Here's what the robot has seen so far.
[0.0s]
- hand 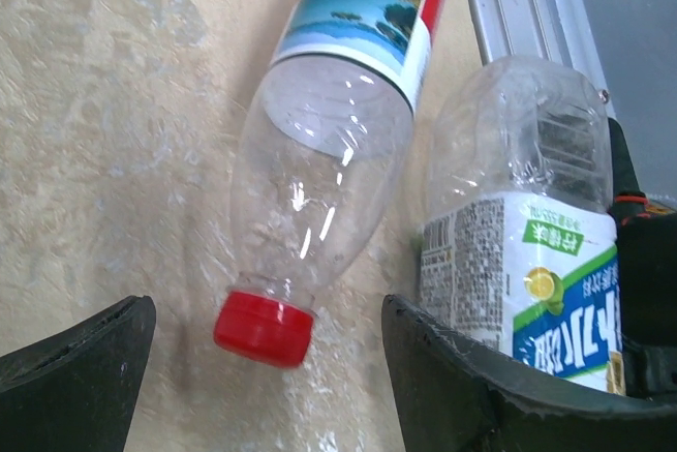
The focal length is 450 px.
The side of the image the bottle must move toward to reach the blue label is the right.
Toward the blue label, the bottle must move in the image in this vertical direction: down.
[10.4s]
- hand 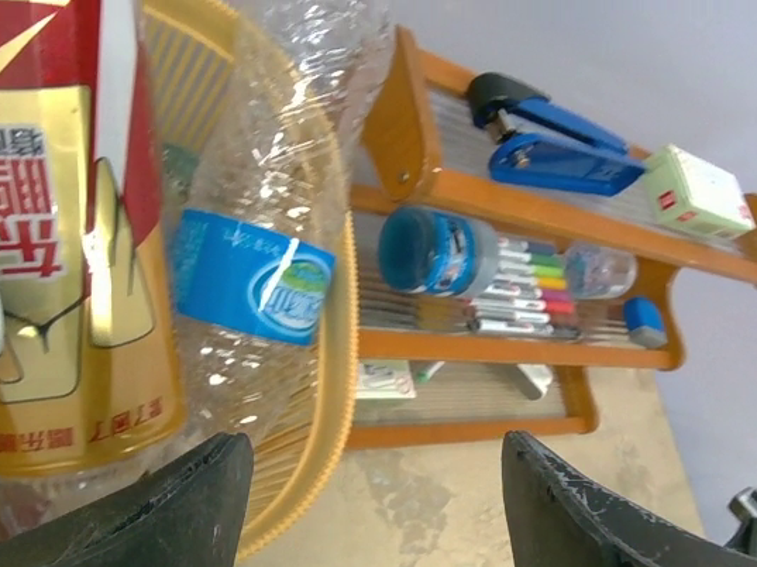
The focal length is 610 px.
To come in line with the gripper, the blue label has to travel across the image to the right.
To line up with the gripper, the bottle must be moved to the right in this image.
